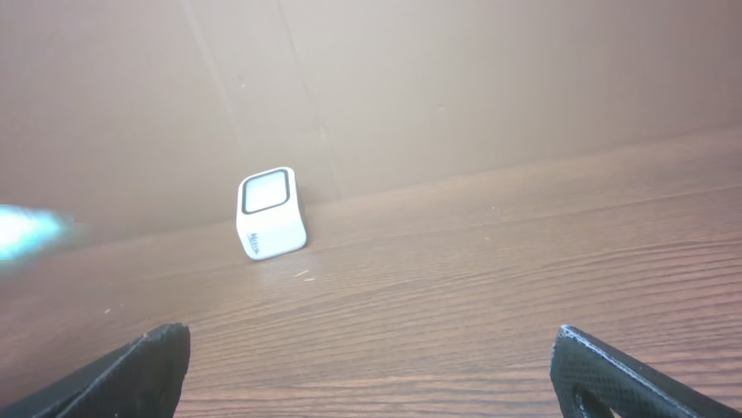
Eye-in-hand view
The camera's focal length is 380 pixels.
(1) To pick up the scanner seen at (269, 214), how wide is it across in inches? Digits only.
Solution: 3.7
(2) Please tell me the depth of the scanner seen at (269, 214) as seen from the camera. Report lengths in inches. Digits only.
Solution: 20.4
